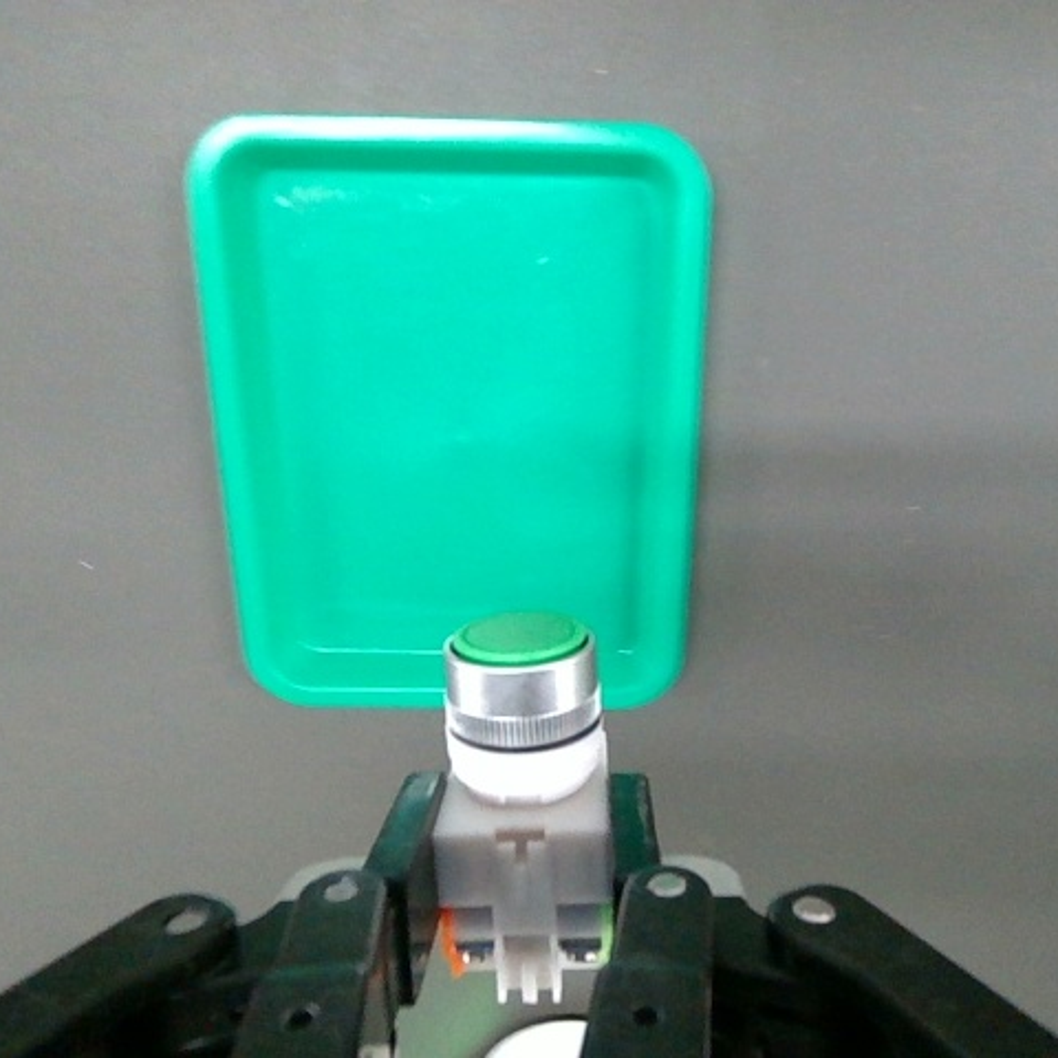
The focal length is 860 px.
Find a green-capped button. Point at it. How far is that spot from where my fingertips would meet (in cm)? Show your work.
Where the fingertips would meet: pixel (528, 861), depth ~ 16.4 cm
Green-capped button: pixel (514, 640), depth ~ 15.0 cm
Ahead = object depth - fingertip depth = 15.0 - 16.4 = -1.4 cm
Right of the fingertips ~ -0.1 cm
Down from the fingertips ~ -4.4 cm
Straight-line distance = sqrt(ahead**2 + right**2 + down**2) = sqrt((-1.4)**2 + (-0.1)**2 + (-4.4)**2) = 4.6 cm
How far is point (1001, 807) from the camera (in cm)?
59.5
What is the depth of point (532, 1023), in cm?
65.7
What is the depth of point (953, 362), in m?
0.491
